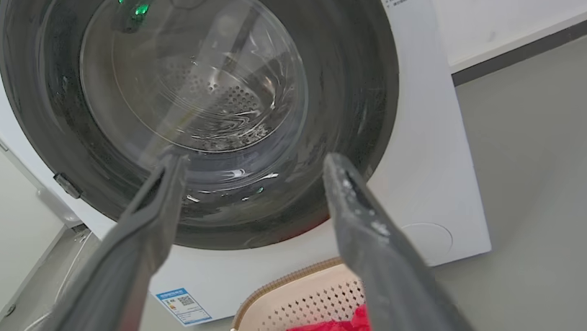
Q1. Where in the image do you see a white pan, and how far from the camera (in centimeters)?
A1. I'd need a view that shows the white pan, and this one doesn't.

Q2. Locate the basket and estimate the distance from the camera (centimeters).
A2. (279, 314), 62.2cm

